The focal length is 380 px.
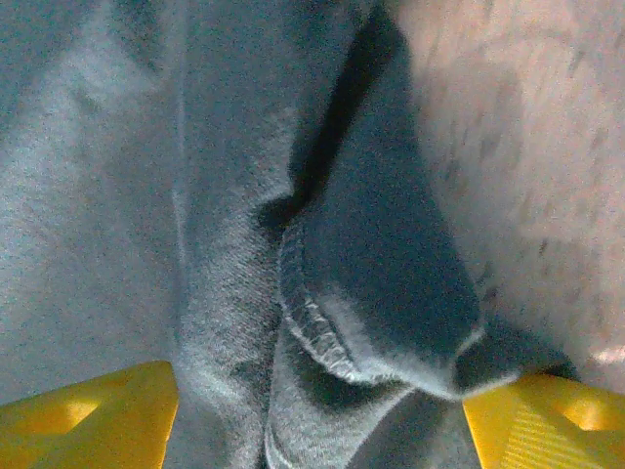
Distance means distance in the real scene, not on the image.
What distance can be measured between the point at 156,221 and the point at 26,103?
2.16 inches

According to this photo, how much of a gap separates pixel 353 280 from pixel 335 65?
4.7 centimetres

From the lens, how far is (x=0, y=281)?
138mm

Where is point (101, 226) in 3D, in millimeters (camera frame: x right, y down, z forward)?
(-72, -4, 128)

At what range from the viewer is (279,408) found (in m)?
0.099

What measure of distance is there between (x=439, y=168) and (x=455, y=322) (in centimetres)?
3.3

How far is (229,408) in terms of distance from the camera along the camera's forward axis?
0.354 ft

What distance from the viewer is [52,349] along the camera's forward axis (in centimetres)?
14.2

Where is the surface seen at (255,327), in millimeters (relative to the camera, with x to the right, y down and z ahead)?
(-15, 23, 100)

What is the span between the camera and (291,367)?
94mm

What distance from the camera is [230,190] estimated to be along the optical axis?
9.5 centimetres

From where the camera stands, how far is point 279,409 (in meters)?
0.099

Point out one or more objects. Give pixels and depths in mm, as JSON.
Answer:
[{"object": "folded sleeve hem", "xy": [391, 283], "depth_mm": 82}]

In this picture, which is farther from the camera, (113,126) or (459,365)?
(113,126)

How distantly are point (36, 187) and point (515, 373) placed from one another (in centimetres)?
15.2

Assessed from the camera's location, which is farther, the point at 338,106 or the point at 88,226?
the point at 88,226

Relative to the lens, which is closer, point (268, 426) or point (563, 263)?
point (563, 263)

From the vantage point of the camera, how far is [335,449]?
0.096 m
